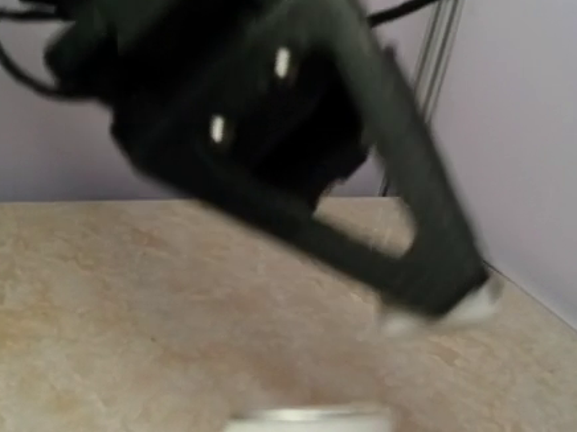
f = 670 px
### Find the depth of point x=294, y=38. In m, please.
That's 0.143 m.

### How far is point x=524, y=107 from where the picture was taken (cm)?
It's about 80.9 cm away.

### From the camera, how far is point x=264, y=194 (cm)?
Maybe 14.4 cm.

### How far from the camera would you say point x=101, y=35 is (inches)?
Around 5.6 in.

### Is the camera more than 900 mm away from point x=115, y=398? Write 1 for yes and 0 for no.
0

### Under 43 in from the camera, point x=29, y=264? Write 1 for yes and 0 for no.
1

